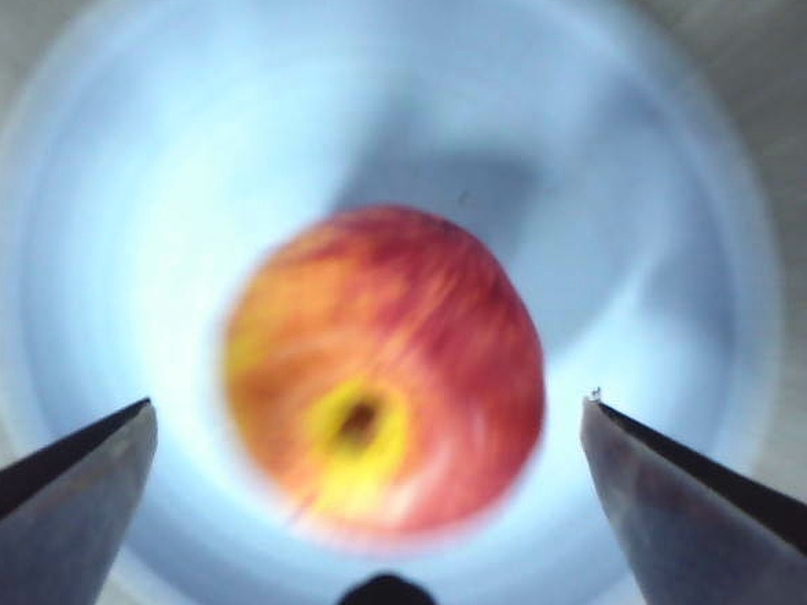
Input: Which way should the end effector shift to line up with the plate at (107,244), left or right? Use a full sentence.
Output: The plate is positioned to the gripper's left.
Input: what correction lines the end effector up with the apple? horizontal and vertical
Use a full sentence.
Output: To aim the arm at the apple, jog it 0.2cm right and 1.1cm up.
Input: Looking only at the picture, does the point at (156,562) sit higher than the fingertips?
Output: No.
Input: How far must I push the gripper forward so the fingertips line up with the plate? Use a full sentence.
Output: For the fingertips to be even with the plate, the arm must advance 6.6cm.
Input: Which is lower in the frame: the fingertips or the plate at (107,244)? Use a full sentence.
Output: The fingertips are lower in the frame.
